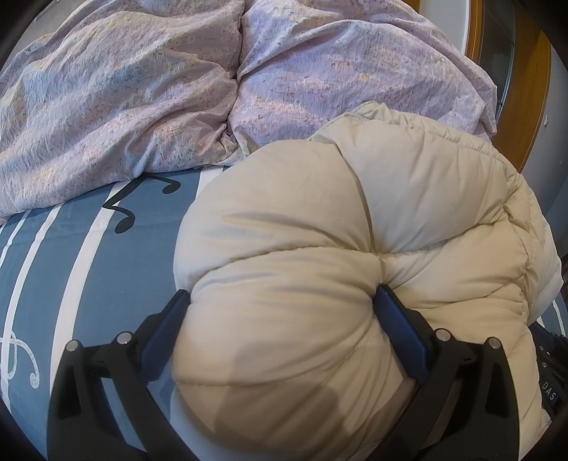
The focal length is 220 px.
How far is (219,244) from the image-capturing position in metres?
0.087

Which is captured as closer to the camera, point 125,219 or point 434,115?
point 125,219

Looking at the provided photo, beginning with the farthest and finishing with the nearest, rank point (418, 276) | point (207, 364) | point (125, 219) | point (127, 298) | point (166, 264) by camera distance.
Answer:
1. point (125, 219)
2. point (166, 264)
3. point (127, 298)
4. point (418, 276)
5. point (207, 364)

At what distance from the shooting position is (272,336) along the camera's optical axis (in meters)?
0.069

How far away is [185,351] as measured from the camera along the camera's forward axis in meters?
0.071

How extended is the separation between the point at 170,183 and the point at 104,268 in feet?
0.426

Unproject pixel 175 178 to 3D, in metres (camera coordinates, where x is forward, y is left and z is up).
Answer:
(0.240, 0.131, 0.064)

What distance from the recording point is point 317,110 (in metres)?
0.228

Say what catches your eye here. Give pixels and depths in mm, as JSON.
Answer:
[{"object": "crumpled pink-lilac duvet", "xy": [178, 82], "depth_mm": 194}]

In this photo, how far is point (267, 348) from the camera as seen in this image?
0.067m

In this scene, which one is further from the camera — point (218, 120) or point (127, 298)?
point (218, 120)

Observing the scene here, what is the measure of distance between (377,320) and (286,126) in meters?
0.220

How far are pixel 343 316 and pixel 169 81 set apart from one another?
0.938ft

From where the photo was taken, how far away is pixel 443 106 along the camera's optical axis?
0.207 meters

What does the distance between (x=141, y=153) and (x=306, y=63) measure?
22.4cm

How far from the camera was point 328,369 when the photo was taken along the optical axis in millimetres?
70

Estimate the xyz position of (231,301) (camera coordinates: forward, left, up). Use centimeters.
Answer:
(7.7, 1.9, -2.6)

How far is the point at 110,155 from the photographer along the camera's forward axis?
18.9cm
